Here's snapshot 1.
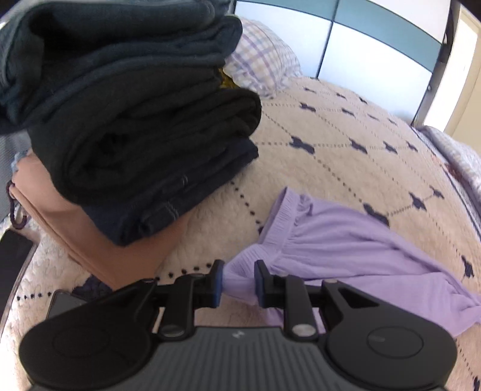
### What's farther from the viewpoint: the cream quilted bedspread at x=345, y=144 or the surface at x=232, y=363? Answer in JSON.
{"result": "cream quilted bedspread at x=345, y=144"}

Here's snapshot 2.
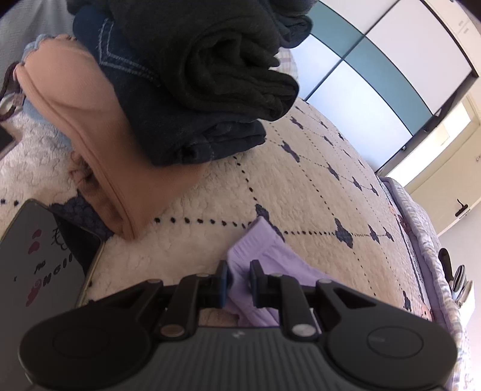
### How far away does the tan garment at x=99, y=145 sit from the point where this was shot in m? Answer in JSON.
{"result_m": 0.125}

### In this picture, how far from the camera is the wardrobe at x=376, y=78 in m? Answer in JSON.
{"result_m": 1.272}

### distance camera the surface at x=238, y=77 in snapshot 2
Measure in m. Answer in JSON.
{"result_m": 0.148}

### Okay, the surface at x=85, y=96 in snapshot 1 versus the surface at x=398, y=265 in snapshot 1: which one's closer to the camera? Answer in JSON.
{"result": "surface at x=85, y=96 in snapshot 1"}

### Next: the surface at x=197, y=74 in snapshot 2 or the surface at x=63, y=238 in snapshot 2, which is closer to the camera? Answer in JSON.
{"result": "surface at x=197, y=74 in snapshot 2"}

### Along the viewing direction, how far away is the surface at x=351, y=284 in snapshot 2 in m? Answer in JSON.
{"result_m": 0.308}

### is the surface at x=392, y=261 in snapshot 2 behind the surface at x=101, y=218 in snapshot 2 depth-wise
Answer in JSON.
{"result": true}

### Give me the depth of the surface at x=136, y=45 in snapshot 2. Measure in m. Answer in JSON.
{"result_m": 0.091}

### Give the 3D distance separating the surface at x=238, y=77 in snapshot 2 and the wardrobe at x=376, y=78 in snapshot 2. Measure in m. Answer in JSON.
{"result_m": 1.810}

